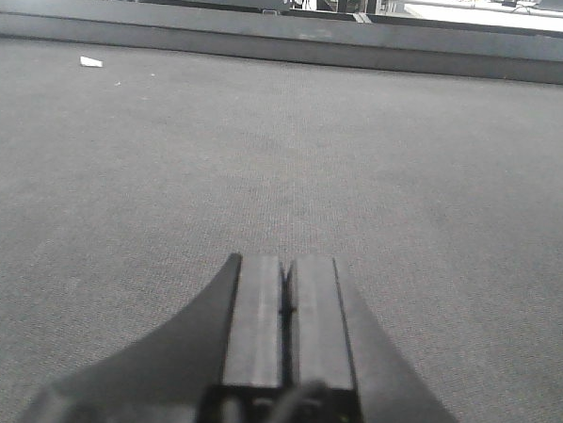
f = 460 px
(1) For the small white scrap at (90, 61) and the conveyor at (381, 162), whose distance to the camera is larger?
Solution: small white scrap
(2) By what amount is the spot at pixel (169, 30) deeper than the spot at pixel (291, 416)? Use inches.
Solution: 31.9
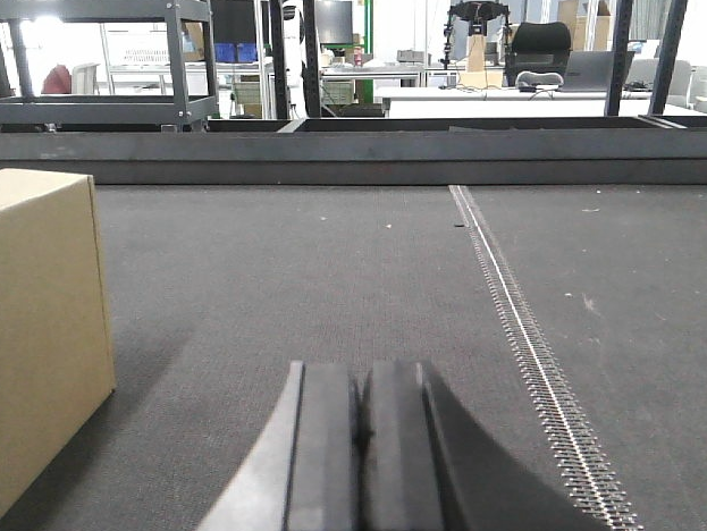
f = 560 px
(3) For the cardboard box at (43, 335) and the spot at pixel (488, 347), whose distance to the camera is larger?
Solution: spot at pixel (488, 347)
